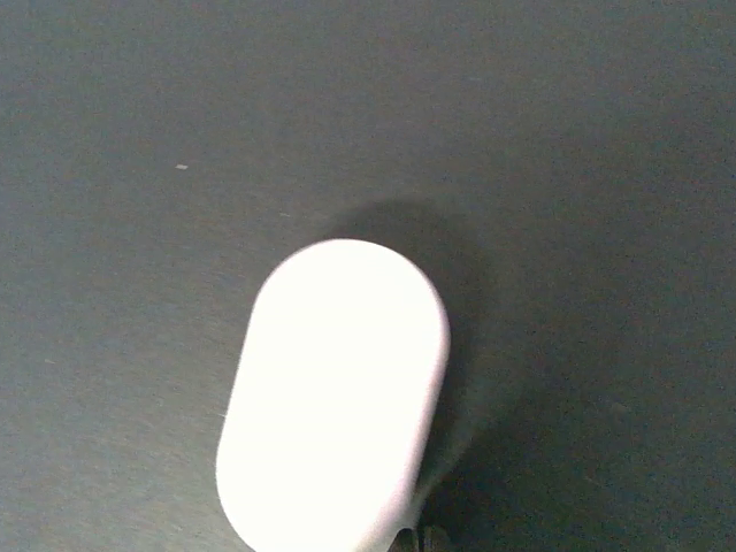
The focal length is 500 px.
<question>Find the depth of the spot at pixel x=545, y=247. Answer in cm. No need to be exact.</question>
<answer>11 cm</answer>
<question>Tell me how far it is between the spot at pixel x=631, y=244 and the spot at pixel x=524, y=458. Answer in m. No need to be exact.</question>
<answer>0.05 m</answer>
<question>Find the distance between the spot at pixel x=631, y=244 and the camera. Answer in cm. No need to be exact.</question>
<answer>10 cm</answer>
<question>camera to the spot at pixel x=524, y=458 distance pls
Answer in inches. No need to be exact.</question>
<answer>4 in</answer>
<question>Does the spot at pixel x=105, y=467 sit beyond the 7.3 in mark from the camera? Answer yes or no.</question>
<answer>no</answer>
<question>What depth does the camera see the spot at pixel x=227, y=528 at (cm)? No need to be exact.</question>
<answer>12 cm</answer>
